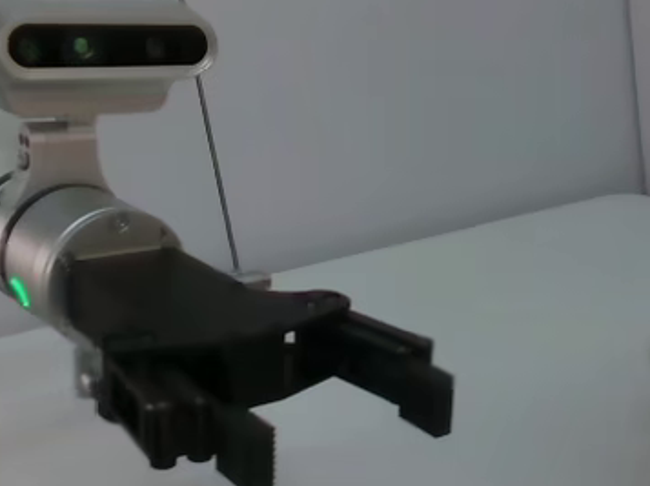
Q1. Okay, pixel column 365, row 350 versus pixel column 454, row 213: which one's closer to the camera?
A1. Pixel column 365, row 350

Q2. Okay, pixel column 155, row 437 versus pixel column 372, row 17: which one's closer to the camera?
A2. Pixel column 155, row 437

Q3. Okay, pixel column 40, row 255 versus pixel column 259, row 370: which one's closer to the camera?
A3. Pixel column 259, row 370

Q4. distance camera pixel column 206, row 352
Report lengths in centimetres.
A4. Around 33.7 cm

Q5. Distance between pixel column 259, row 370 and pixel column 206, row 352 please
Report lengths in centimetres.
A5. Around 1.9 cm

